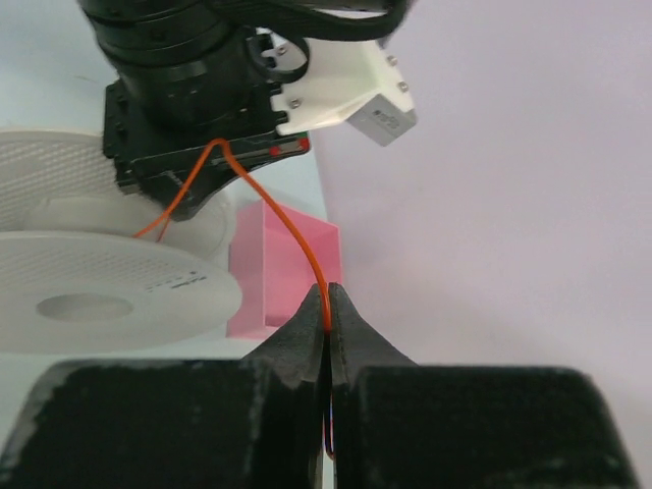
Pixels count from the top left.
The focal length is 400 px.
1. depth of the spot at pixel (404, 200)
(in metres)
0.631
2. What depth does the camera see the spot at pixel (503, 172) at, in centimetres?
53.9
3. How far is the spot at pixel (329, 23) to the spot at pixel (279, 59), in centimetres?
8.9
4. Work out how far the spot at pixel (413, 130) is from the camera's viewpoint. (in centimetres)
62.7
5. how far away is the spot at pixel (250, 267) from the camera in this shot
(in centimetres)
49.0
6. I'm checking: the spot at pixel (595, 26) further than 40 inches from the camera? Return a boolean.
False
